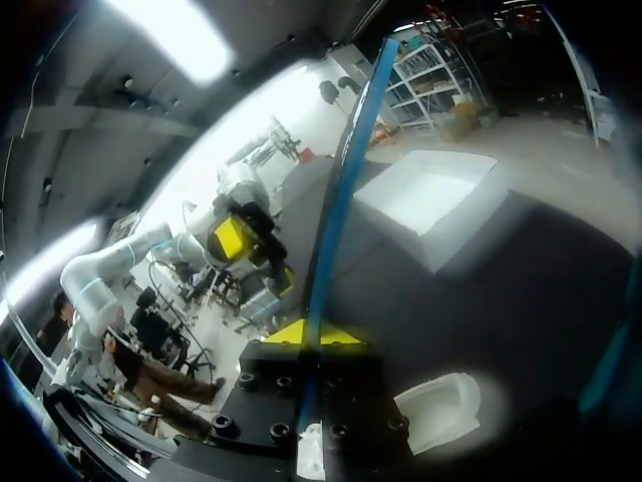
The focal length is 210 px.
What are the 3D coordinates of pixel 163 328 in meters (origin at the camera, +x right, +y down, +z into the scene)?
(-1.868, 1.052, 1.965)

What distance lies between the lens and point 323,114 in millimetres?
3951

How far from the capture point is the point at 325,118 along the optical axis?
157.15 inches

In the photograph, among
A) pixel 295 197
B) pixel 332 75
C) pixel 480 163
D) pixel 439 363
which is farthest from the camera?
pixel 332 75

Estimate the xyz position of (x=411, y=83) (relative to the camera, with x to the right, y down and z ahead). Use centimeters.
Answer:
(176.5, -289.8, 274.0)

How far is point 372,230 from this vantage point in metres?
0.631

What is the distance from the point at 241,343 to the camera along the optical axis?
6.660 feet

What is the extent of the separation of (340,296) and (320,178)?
136.5 cm

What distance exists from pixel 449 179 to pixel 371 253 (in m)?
0.281

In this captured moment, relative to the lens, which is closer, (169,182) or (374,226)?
(374,226)

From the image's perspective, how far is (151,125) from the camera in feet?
7.431

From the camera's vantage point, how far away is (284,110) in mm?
3809

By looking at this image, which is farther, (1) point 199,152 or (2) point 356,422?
(1) point 199,152

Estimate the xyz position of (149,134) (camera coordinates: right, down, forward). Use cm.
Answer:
(-319.7, -212.1, 276.6)

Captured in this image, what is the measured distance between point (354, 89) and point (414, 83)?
59.70 inches

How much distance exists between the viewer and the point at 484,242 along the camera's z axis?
322 mm

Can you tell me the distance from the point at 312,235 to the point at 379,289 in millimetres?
507

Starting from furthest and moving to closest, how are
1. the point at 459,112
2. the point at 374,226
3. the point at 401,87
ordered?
the point at 401,87 > the point at 459,112 > the point at 374,226

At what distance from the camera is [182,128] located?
3131 millimetres

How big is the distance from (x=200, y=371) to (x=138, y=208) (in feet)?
13.779

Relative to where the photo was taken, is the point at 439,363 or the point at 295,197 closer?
the point at 439,363

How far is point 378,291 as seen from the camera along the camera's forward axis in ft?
1.440

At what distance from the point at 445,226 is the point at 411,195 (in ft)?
0.433
